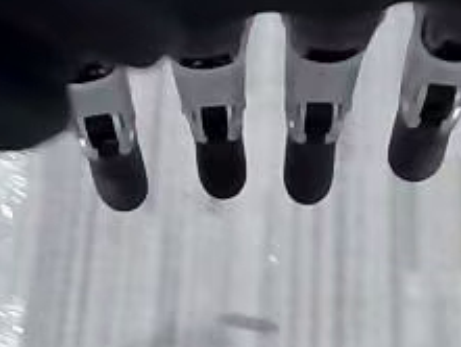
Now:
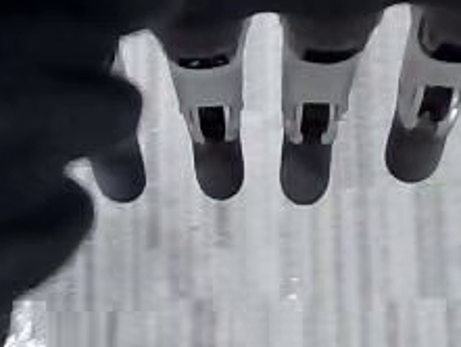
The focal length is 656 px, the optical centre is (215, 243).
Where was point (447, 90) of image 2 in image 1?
on the gripper
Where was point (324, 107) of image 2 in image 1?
on the gripper
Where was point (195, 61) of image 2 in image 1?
on the gripper
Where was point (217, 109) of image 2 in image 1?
on the gripper
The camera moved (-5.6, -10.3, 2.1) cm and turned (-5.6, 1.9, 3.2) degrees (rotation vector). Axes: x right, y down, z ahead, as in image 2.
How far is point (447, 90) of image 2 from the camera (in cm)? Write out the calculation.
In image 1: it moves with the camera, so can't triangulate
Estimated depth: about 15.6 cm
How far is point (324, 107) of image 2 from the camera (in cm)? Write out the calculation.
In image 1: it moves with the camera, so can't triangulate
Estimated depth: about 16.9 cm
